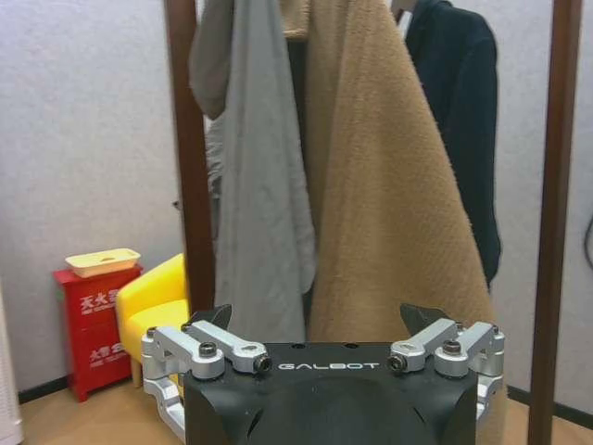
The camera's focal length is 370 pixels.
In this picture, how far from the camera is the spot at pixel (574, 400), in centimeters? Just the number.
147
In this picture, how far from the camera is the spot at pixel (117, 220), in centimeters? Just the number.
190
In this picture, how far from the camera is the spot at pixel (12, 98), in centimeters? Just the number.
156
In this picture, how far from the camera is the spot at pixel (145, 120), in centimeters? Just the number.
194
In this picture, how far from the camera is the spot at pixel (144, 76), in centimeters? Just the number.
192
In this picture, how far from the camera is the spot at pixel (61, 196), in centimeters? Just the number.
172
